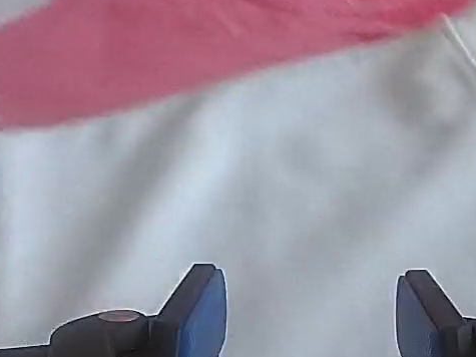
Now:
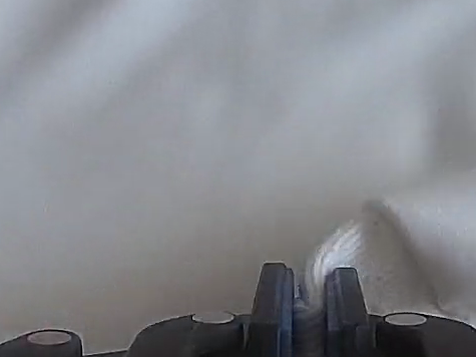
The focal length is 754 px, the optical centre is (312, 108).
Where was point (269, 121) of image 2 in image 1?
[297, 344]
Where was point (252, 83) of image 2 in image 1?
[275, 306]
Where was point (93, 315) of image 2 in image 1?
out of view
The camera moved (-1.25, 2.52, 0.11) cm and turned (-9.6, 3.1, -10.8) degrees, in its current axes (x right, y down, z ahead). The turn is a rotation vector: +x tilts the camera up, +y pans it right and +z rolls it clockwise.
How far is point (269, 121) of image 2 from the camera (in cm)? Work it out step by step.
Same point in image 1: (297, 344)
Lens distortion: too large to triangulate
Estimated depth ≈ 21.4 cm
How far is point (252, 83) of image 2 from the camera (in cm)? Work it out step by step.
Same point in image 1: (275, 306)
Lens distortion: too large to triangulate
Estimated depth ≈ 22.4 cm
